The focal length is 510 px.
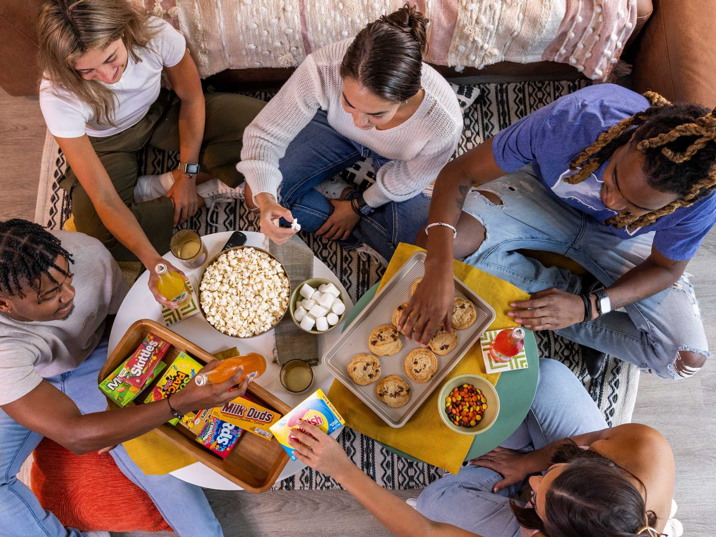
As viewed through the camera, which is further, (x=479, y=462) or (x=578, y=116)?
(x=479, y=462)

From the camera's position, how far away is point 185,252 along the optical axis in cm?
162

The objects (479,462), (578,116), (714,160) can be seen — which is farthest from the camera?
(479,462)

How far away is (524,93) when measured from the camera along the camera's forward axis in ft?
8.08

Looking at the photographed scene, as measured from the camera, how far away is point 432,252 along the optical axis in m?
1.65

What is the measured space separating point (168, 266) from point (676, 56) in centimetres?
203

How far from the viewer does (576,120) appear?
1.50m

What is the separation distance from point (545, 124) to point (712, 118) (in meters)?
0.43

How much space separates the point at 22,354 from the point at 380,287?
1.10m

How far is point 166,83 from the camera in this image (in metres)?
2.07

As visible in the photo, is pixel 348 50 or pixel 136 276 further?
pixel 136 276

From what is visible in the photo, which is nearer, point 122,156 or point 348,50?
point 348,50

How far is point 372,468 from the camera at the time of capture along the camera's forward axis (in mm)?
2114

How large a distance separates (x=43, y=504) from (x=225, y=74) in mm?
1914

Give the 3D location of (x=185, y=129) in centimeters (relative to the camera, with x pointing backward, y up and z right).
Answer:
(-205, 57, -71)

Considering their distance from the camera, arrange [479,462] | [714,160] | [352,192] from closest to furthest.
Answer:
[714,160]
[479,462]
[352,192]

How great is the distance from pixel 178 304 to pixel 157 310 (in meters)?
0.11

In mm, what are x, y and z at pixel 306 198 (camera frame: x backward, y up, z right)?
(-2120, 290, -217)

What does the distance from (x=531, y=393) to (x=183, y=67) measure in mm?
1672

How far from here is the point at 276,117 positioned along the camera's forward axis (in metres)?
1.75

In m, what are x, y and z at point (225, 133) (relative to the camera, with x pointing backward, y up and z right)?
(-2.12, 0.57, -0.56)

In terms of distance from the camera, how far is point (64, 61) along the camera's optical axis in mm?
1453

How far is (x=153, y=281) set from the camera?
5.18 ft
